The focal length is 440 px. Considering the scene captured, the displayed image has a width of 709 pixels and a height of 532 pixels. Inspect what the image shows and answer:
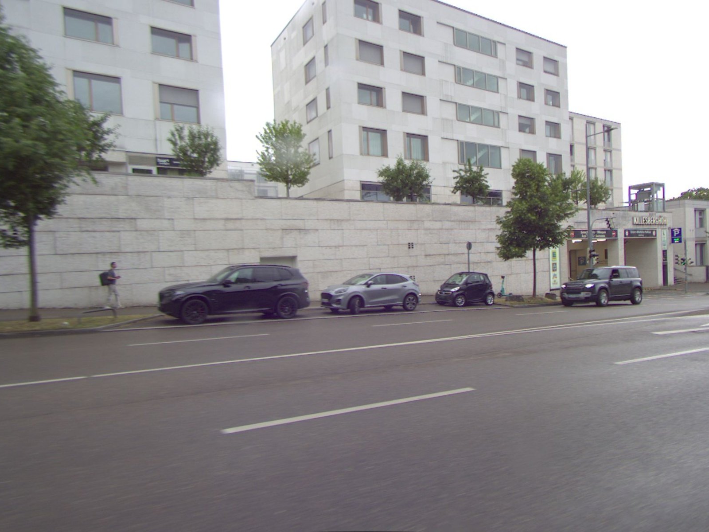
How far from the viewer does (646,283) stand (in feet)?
140

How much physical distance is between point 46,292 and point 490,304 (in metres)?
18.5

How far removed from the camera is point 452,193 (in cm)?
3496

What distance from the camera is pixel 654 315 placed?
42.8 ft

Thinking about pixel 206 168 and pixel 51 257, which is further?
pixel 206 168

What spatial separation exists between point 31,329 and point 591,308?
701 inches

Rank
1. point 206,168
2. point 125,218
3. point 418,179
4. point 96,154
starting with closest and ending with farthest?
point 125,218
point 96,154
point 206,168
point 418,179

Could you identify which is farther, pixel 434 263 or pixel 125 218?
pixel 434 263

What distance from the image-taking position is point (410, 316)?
572 inches

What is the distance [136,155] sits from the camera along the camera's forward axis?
77.4 feet

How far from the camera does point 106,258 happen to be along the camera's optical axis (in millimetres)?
18562

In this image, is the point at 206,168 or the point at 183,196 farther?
the point at 206,168

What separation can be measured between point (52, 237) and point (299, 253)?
10509 mm

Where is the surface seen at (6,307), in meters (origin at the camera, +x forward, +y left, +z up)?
(16.90, 13.10, -1.49)

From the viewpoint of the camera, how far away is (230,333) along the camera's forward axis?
10825mm

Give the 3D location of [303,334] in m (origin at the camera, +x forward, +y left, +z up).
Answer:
(10.24, 1.19, -1.55)

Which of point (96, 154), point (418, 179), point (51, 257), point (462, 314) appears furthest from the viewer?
point (418, 179)

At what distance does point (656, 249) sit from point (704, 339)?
40.3 metres

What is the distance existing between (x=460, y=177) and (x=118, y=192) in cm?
2123

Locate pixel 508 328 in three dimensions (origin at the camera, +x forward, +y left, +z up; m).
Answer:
(10.54, -3.78, -1.48)

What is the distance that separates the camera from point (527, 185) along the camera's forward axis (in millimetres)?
22248

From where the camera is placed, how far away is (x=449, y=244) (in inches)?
1114

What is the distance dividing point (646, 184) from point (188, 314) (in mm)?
45899
